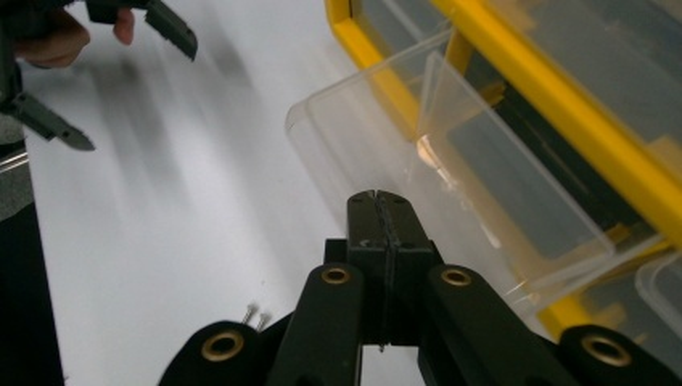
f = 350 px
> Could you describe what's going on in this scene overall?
A black gripper with its jaws together reaches over a white table, next to a clear plastic drawer pulled out of a yellow-framed storage unit. A couple of small screws lie on the table near the gripper. At the upper left, a hand is beside another dark gripper-like device.
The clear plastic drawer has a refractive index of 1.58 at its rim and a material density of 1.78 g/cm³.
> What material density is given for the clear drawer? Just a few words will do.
1.78 g/cm³
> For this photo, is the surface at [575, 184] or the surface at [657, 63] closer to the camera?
The surface at [657, 63] is the nearer one.
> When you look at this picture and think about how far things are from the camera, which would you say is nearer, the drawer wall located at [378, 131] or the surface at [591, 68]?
The surface at [591, 68] is nearer.
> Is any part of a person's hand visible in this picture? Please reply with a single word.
Yes
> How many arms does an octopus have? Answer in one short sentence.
An octopus has eight arms.
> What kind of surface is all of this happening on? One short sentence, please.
It's a smooth, plain white tabletop.
